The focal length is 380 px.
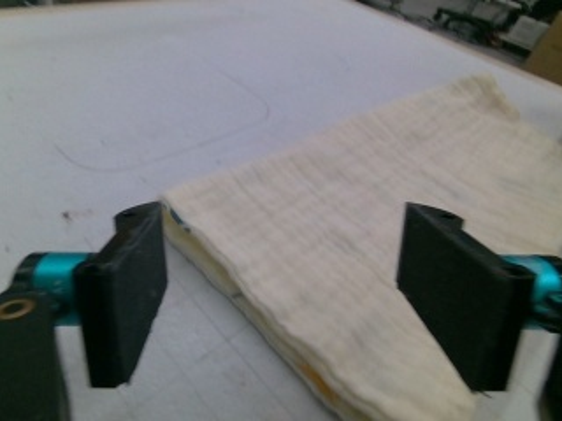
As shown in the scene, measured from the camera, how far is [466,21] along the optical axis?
124.09 inches

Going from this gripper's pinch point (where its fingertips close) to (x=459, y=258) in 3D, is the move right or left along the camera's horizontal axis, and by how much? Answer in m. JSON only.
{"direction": "right", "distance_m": 0.038}

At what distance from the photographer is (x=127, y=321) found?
0.246 feet

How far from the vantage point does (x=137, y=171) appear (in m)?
0.20

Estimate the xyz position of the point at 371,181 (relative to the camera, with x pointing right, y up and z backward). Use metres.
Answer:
(0.054, 0.017, -0.235)

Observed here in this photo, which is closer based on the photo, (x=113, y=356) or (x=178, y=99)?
(x=113, y=356)

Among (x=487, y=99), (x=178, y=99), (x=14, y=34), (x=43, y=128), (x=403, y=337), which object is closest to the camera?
(x=403, y=337)

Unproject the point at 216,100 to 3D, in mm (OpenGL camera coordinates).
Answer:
(-46, 78, -268)

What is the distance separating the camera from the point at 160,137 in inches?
8.73

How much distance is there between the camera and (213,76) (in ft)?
0.96

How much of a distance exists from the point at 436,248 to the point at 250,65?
0.898 feet

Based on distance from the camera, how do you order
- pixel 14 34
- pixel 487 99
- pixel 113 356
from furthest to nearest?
pixel 487 99
pixel 14 34
pixel 113 356

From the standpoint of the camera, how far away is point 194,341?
13.7cm

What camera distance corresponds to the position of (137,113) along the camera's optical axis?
0.773 feet

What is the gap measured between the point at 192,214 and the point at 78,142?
0.08 metres

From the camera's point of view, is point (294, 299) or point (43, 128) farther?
point (43, 128)

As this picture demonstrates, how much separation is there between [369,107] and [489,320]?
0.855 ft

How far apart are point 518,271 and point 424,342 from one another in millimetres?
98

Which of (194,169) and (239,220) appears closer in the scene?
(239,220)

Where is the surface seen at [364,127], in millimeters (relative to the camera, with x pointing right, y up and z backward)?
(59, 60, -282)

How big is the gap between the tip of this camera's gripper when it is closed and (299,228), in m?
0.08

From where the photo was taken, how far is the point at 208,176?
20.3 cm

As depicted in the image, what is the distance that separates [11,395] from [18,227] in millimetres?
133

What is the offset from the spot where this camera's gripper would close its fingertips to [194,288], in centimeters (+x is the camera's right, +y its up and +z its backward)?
(-3.5, -2.4, -3.9)

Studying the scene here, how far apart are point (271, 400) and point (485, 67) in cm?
46.2

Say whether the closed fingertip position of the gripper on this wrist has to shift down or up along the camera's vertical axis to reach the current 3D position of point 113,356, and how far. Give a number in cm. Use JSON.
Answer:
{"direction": "down", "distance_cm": 2.1}

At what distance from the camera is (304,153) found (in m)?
0.24
